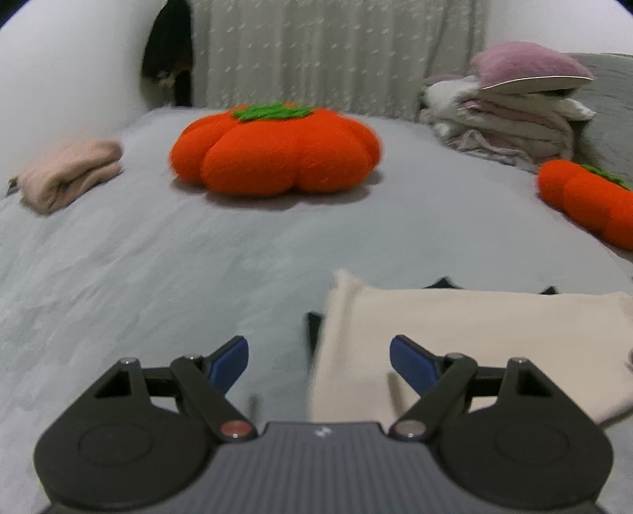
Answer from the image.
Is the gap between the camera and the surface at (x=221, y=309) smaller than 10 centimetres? No
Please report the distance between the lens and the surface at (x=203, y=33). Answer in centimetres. 167
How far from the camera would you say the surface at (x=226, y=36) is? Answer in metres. 1.71
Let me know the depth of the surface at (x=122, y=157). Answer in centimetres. 60
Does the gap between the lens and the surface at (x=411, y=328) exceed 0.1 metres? Yes
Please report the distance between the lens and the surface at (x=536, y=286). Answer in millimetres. 297
